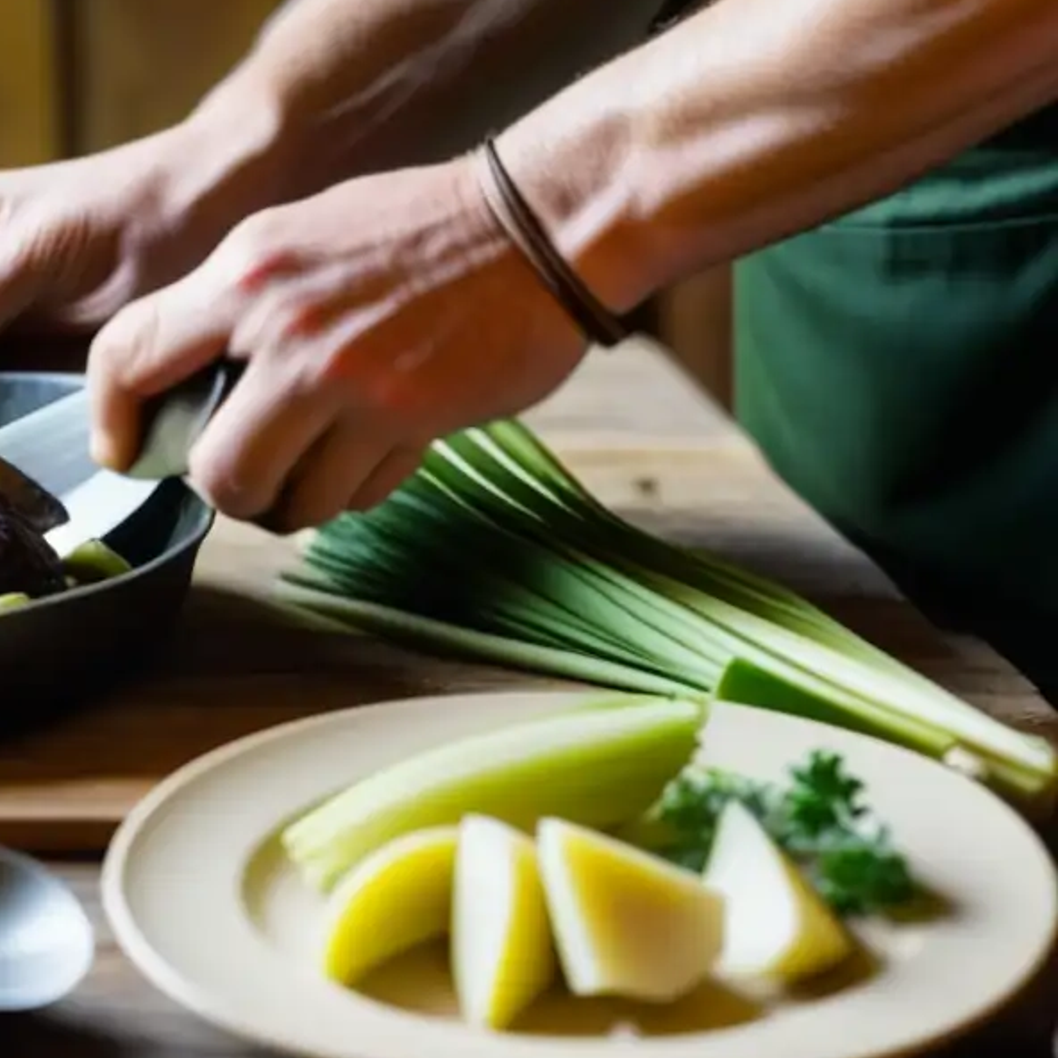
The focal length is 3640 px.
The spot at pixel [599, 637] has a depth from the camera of 115.6 centimeters.
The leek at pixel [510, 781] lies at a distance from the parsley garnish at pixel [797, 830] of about 7.6 centimeters.
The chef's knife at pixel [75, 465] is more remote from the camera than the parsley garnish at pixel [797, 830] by 28.5 centimeters.
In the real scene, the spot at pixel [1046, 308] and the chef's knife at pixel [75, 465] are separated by 38.1 centimeters, point to point.
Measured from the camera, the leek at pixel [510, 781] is 96.2 centimeters away.
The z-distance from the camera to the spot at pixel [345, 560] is 123.8 centimeters.
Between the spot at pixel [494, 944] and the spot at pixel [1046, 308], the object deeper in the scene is the spot at pixel [1046, 308].
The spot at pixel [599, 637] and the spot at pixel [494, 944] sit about 27.6 centimeters from each other.
